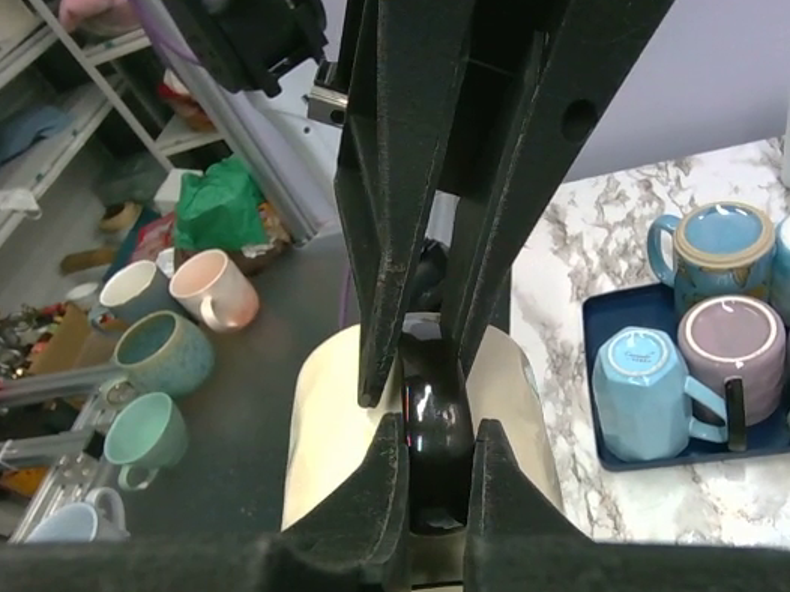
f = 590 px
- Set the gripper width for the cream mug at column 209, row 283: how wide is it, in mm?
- 84 millimetres
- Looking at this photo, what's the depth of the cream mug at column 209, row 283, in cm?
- 78.2 centimetres
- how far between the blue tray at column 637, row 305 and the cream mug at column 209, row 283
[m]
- 0.551 metres
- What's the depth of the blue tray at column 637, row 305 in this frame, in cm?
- 63.9 centimetres
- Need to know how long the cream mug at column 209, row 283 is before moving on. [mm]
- 118 millimetres
